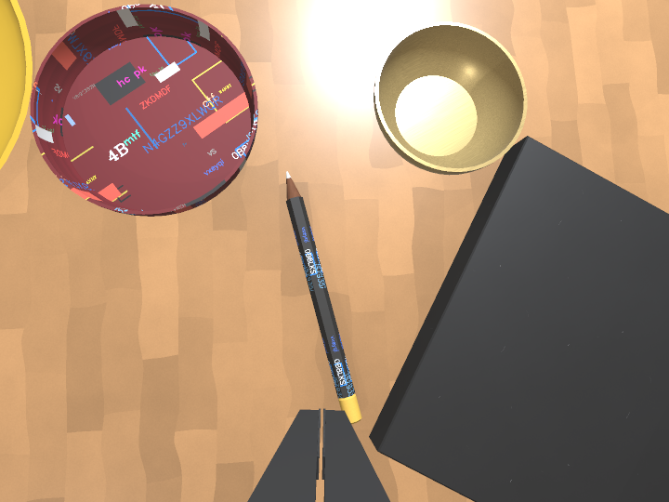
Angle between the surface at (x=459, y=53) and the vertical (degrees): 35°
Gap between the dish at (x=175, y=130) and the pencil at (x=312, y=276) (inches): 1 inch
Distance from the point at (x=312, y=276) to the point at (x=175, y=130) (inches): 4 inches
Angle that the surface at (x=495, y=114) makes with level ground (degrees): 48°
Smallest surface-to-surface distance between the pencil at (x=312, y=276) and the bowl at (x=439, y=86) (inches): 2 inches
